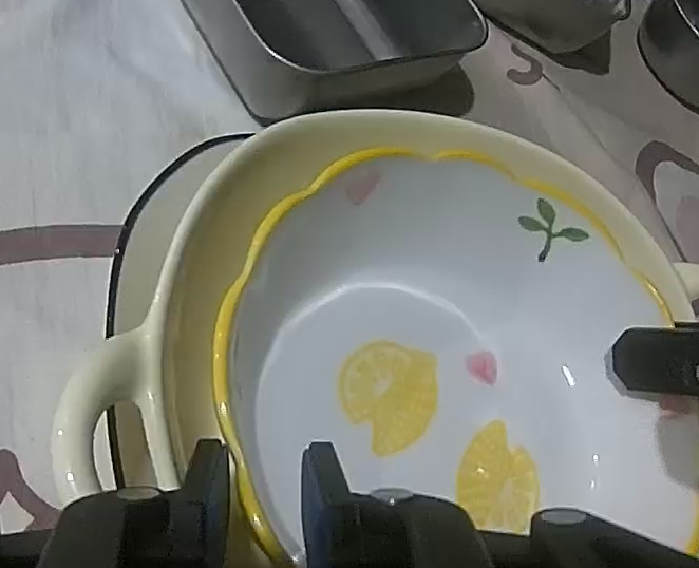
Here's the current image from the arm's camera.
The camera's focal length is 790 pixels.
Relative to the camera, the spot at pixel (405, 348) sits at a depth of 23 centimetres.
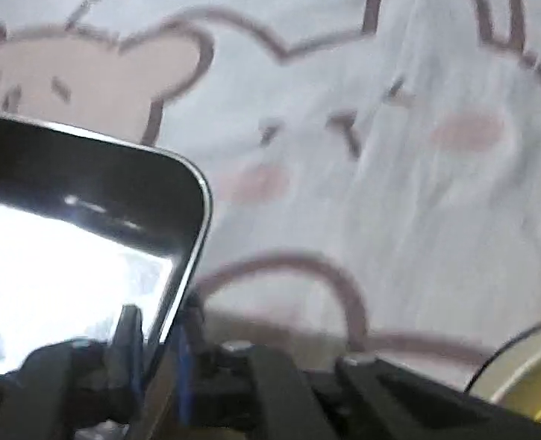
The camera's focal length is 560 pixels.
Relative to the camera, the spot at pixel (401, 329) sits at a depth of 27 centimetres.
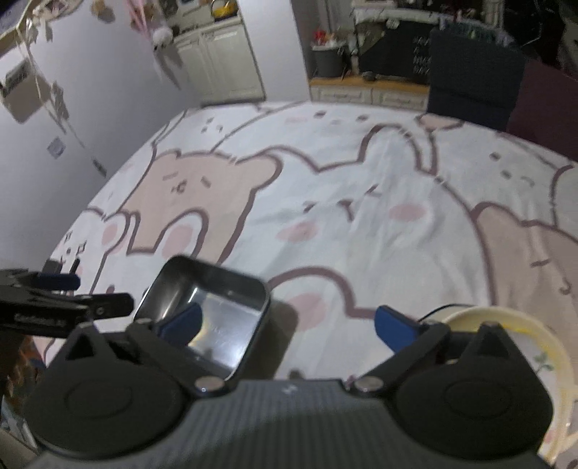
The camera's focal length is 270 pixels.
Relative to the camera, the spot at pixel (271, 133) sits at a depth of 49 centimetres.
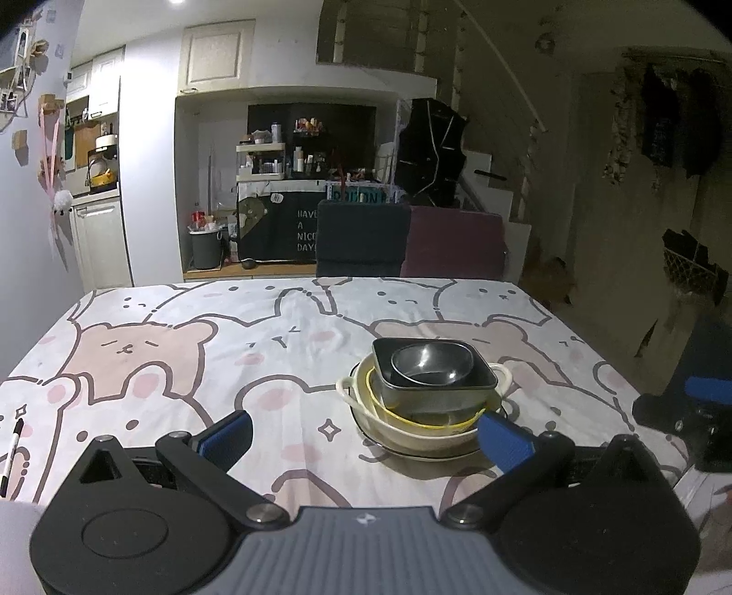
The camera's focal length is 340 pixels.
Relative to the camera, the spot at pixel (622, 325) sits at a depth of 222 centimetres.
